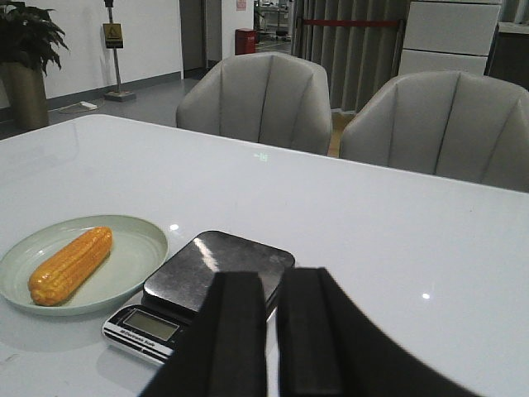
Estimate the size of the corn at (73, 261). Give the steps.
Actual span ≈ 12.5 cm
Endpoints: (34, 301), (107, 227)
Apparent span = √((107 - 34)² + (301 - 227)²) = 104 px
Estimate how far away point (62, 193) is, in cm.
71.2
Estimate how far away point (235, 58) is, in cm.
128.4
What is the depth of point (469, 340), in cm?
43.6
